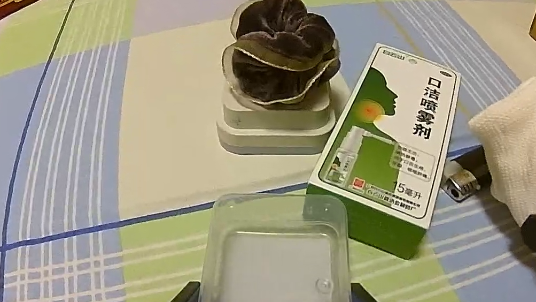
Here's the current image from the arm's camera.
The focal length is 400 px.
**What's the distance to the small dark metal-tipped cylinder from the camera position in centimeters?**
19.7 cm

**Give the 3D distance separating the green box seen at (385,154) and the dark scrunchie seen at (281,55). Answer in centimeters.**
6.4 cm

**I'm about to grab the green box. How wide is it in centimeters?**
5.5 cm

